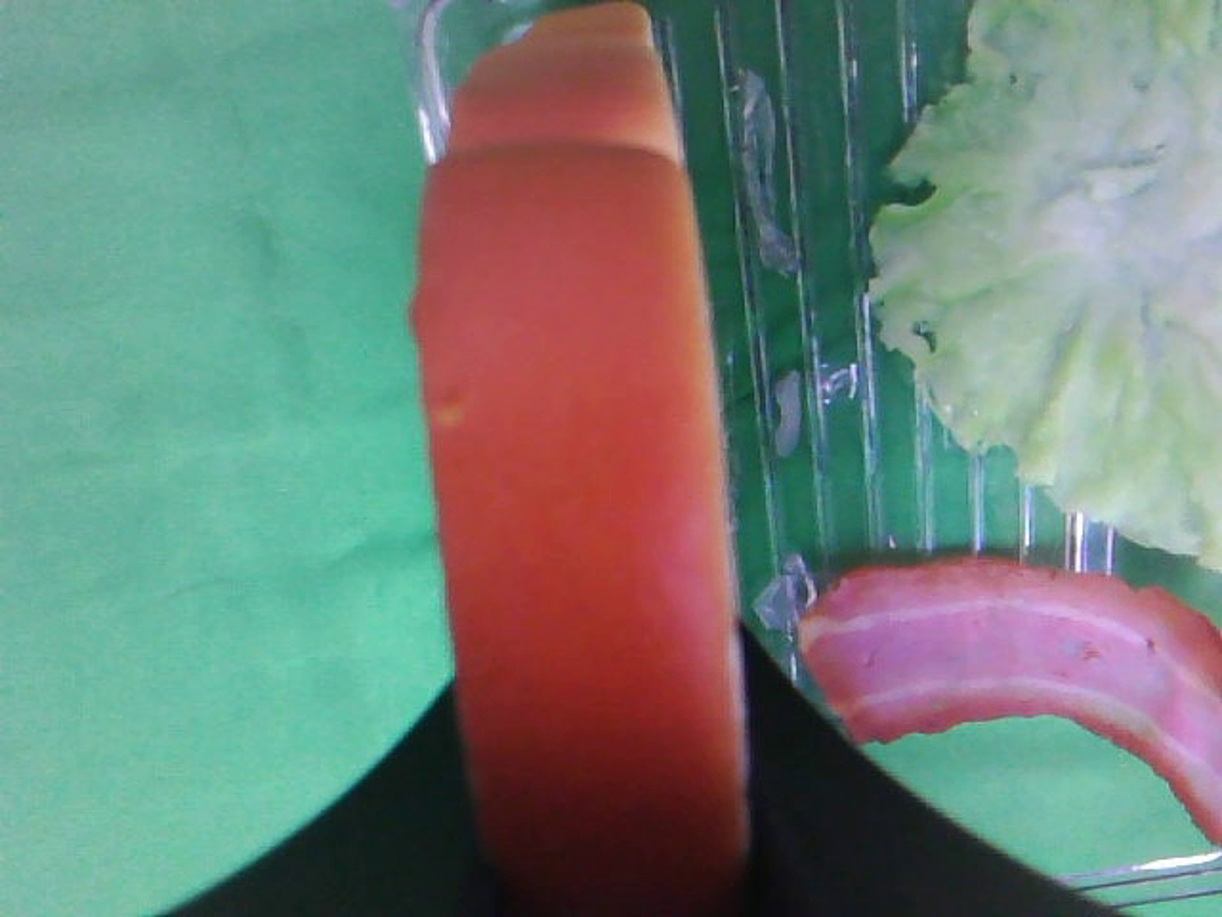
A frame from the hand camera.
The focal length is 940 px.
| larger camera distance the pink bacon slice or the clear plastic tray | the pink bacon slice |
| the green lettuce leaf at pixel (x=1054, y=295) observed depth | 191 millimetres |
